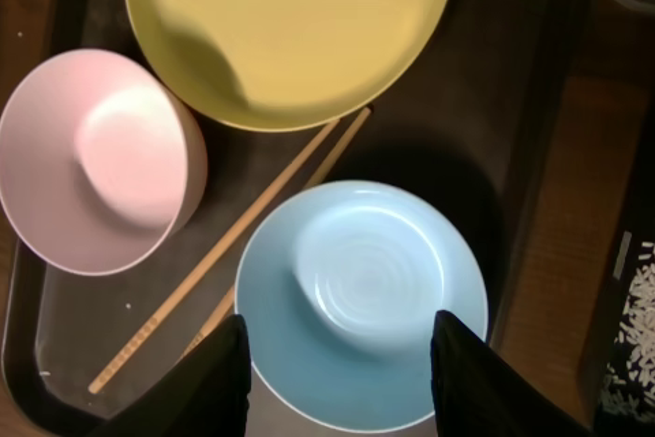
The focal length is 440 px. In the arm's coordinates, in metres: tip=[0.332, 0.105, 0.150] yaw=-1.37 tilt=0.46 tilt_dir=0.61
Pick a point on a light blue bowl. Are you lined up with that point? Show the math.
Light blue bowl: pixel (358, 260)
Going straight down, the gripper lands at: (387, 249)
Offset right in the image ≈ -0.017 m
Offset up in the image ≈ -0.007 m
Image right, in the arm's axes = (cos(yaw), sin(yaw)) = (cos(-1.37), sin(-1.37)) = (0.199, -0.980)
Image up, in the arm's axes = (-sin(yaw), cos(yaw)) = (0.980, 0.199)
Move = offset right · image right + offset up · image up = -0.017 · (0.199, -0.980) + (-0.007) · (0.980, 0.199) = (-0.010, 0.015) m
Target = tip + move = (0.332, 0.105) + (-0.010, 0.015) = (0.322, 0.120) m
Length of the move = √((-0.010)² + 0.015²) = 0.018 m
Lined up (within 0.02 m)? 0.018 < 0.02, so yes
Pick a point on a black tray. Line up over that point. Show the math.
Black tray: pixel (449, 142)
Going straight down, the gripper lands at: (387, 249)
Offset right in the image ≈ 0.033 m
Offset up in the image ≈ 0.059 m
Image right, in the arm's axes = (cos(yaw), sin(yaw)) = (cos(-1.37), sin(-1.37)) = (0.199, -0.980)
Image up, in the arm's axes = (-sin(yaw), cos(yaw)) = (0.980, 0.199)
Move = offset right · image right + offset up · image up = 0.033 · (0.199, -0.980) + 0.059 · (0.980, 0.199) = (0.064, -0.021) m
Target = tip + move = (0.332, 0.105) + (0.064, -0.021) = (0.396, 0.084) m
Length of the move = √(0.064² + (-0.021)²) = 0.067 m
Already lined up (within 0.02 m)? 0.067 ≥ 0.02, so no
